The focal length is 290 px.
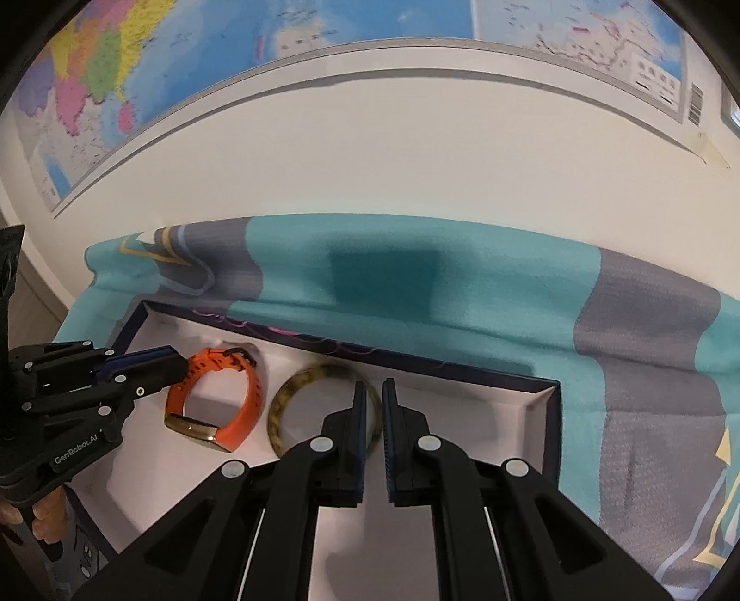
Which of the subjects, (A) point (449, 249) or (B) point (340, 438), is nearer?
(B) point (340, 438)

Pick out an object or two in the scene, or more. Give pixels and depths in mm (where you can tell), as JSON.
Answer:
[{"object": "gold clasp", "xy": [193, 429], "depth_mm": 122}, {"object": "tortoiseshell bangle", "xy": [296, 407]}]

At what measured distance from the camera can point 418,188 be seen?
15.9cm

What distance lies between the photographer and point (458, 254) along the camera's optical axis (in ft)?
0.54

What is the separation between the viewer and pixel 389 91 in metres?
0.11

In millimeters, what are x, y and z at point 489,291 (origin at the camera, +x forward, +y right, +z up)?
(174, 77, 19)

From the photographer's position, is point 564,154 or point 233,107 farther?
point 233,107

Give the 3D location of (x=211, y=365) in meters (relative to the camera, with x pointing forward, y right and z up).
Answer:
(0.164, -0.105, -0.030)

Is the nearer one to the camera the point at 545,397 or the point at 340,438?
the point at 340,438

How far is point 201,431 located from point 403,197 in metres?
0.18

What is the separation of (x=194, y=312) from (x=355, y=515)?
0.16 metres

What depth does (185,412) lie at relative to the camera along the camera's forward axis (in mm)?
152

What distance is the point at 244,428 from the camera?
135 mm

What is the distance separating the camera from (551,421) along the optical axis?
10.3 cm

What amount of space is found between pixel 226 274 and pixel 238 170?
10.1 centimetres

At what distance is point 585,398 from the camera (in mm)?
124

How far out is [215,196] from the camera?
0.20 m
